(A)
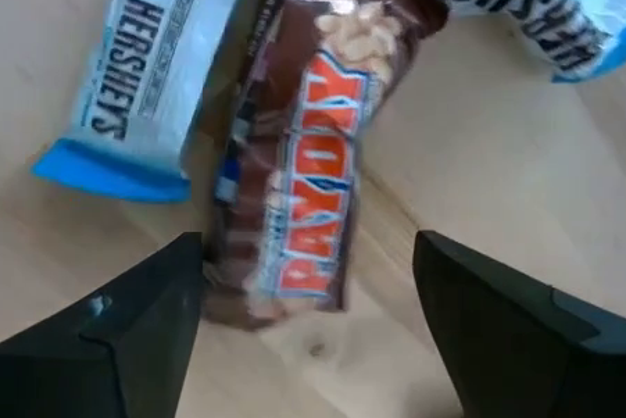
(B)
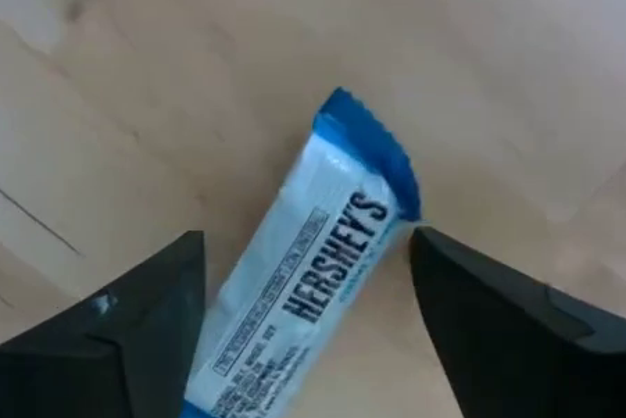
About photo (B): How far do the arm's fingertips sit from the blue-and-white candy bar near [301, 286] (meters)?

0.011 metres

